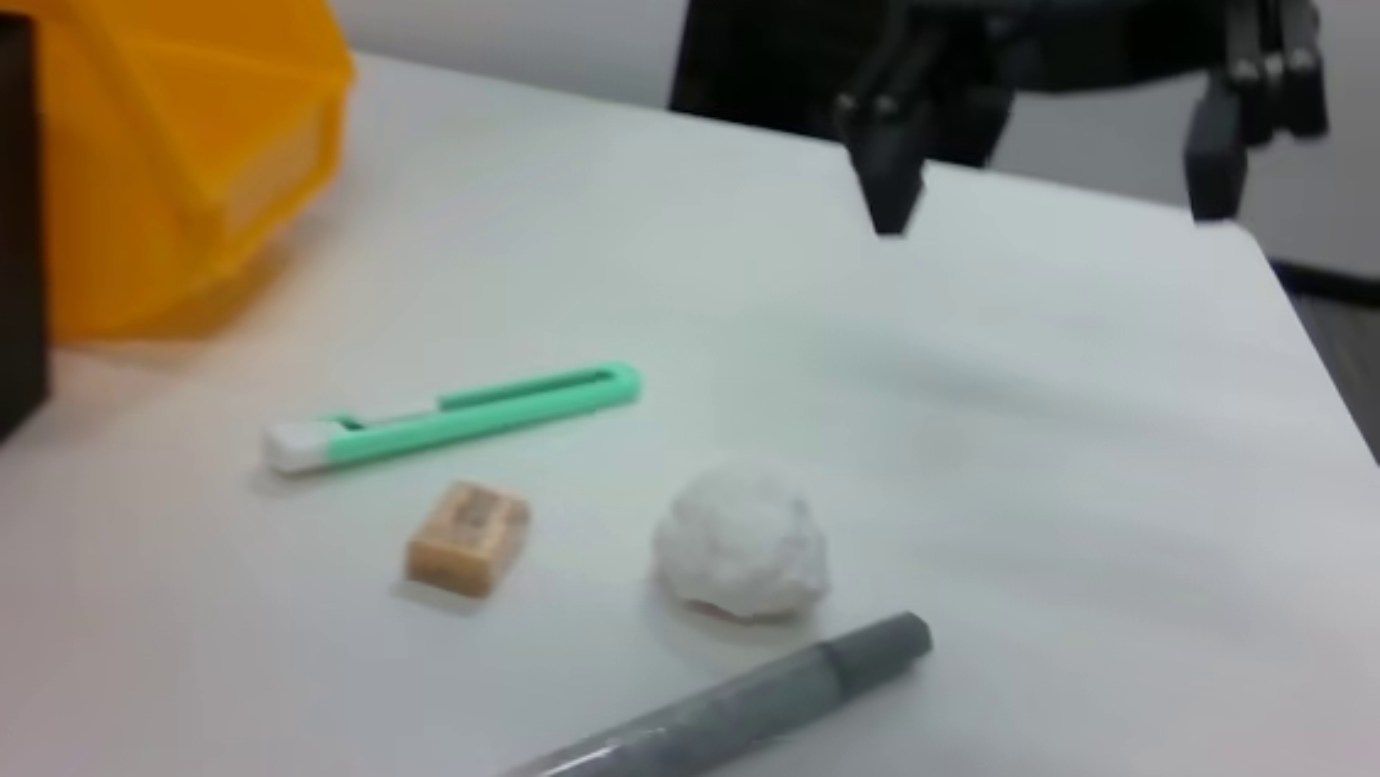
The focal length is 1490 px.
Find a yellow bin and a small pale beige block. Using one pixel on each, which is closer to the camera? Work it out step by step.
Yellow bin: at (194, 57), depth ≈ 52.9 cm
Small pale beige block: at (466, 545), depth ≈ 36.5 cm
Depths: 36.5 < 52.9
Closer: small pale beige block
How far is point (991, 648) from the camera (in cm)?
37.8
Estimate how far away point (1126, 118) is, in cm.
257.0
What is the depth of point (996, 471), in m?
0.460
